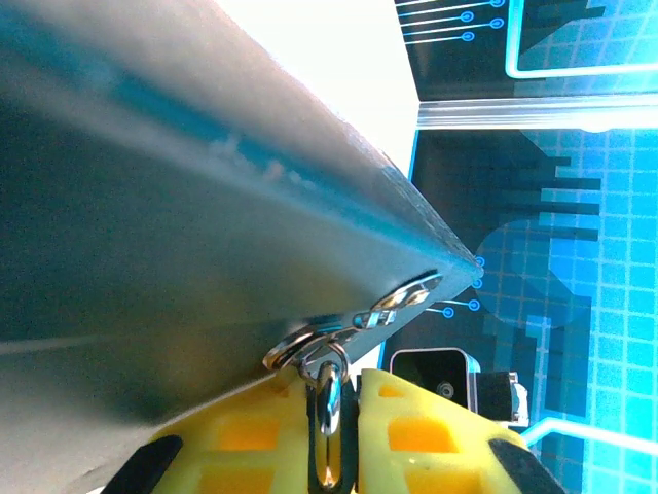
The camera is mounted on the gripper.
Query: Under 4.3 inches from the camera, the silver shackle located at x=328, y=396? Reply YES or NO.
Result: YES
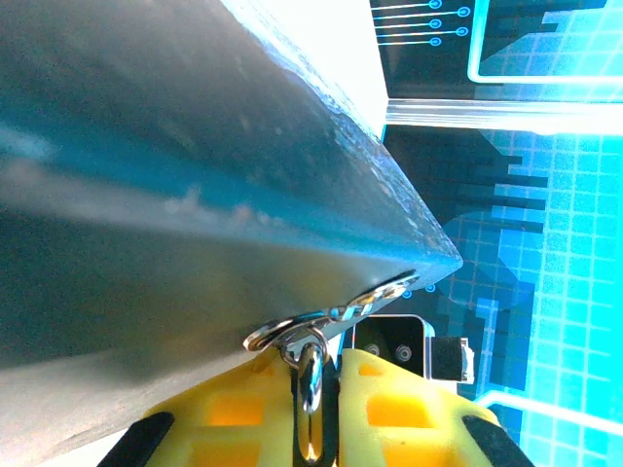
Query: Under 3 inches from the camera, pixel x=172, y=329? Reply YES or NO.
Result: YES
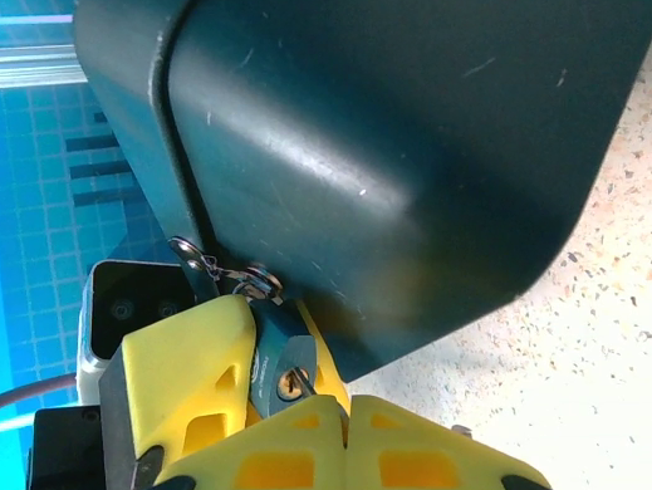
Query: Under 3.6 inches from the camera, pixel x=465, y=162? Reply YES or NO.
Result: YES
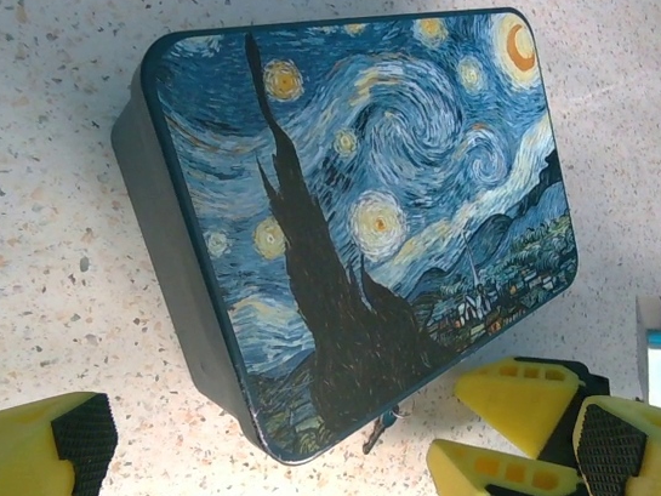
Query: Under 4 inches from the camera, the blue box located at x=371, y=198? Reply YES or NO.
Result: NO
